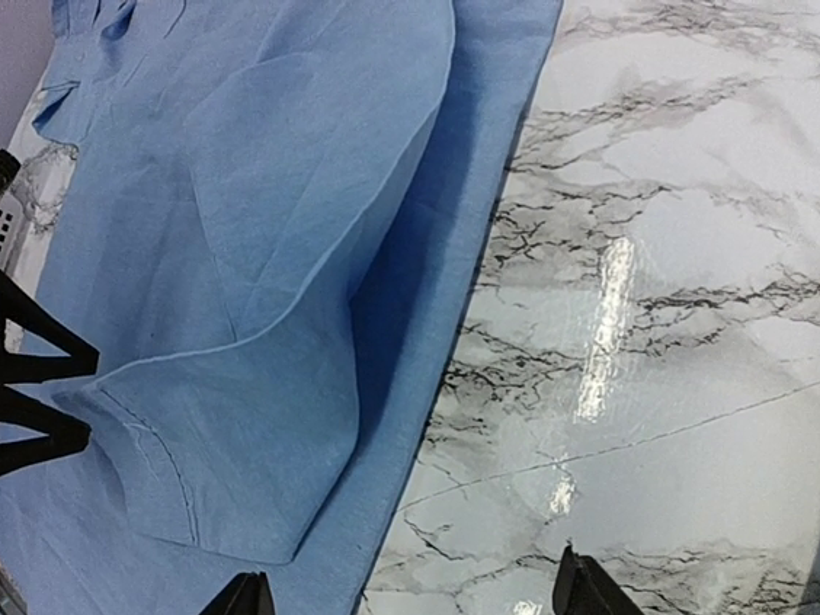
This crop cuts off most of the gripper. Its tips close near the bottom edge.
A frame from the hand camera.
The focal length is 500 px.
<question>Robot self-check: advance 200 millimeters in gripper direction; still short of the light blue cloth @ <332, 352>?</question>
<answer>No</answer>
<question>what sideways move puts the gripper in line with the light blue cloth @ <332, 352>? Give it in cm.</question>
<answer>2.4 centimeters left to line up with the light blue cloth @ <332, 352>.</answer>
